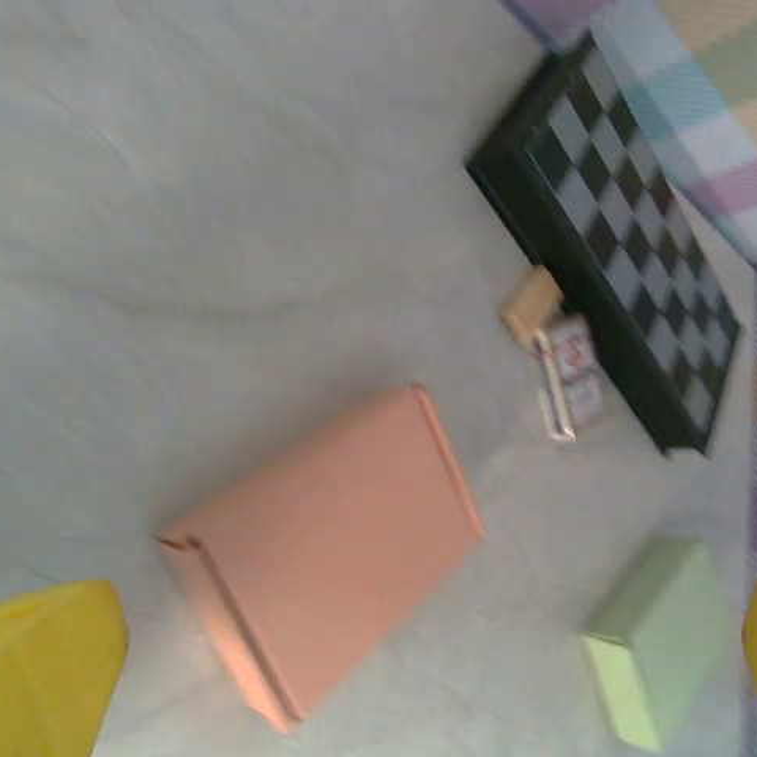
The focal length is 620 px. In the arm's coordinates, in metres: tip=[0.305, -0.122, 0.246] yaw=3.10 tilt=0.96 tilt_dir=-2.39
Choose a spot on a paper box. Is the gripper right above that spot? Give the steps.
Paper box: pixel (330, 552)
Where the gripper would land: (39, 534)
Offset right in the image ~ 0.112 m
Offset up in the image ~ -0.012 m
Image right, in the arm's axes = (cos(yaw), sin(yaw)) = (cos(3.10), sin(3.10)) = (-0.999, 0.042)
Image up, in the arm's axes = (-sin(yaw), cos(yaw)) = (-0.042, -0.999)
Move = offset right * image right + offset up * image up = 0.112 * (-0.999, 0.042) + (-0.012) * (-0.042, -0.999) = (-0.111, 0.017) m
Goal = tip + move = (0.305, -0.122) + (-0.111, 0.017) = (0.194, -0.105) m
Distance to move = sqrt((-0.111)**2 + 0.017**2) = 0.112 m
Lined up (within 0.02 m)? 0.112 >= 0.02, so no
